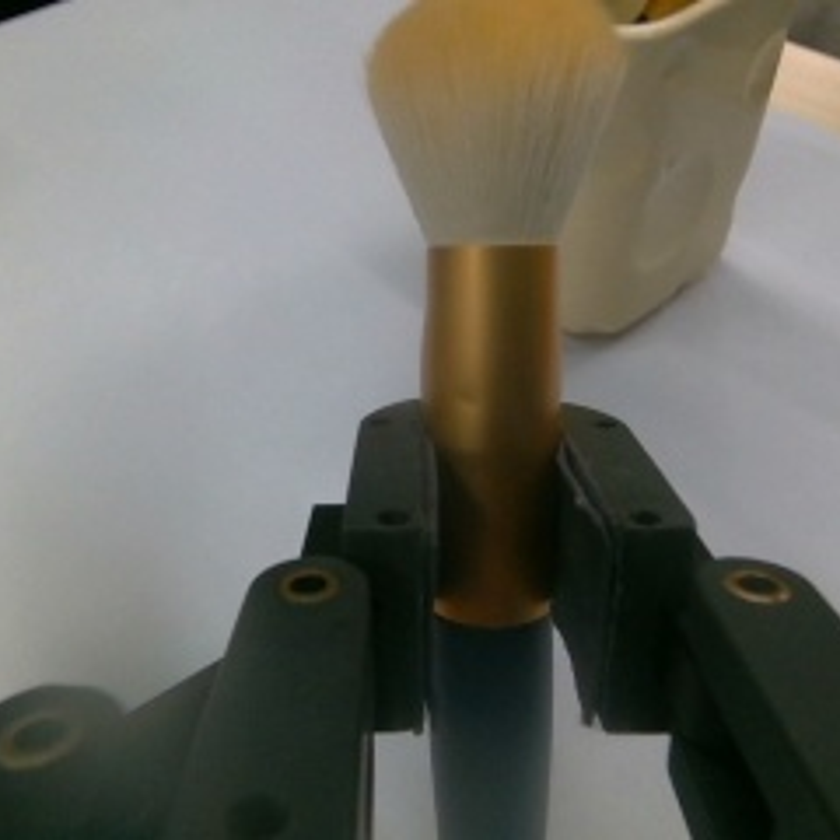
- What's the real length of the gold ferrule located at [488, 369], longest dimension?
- Around 41 mm
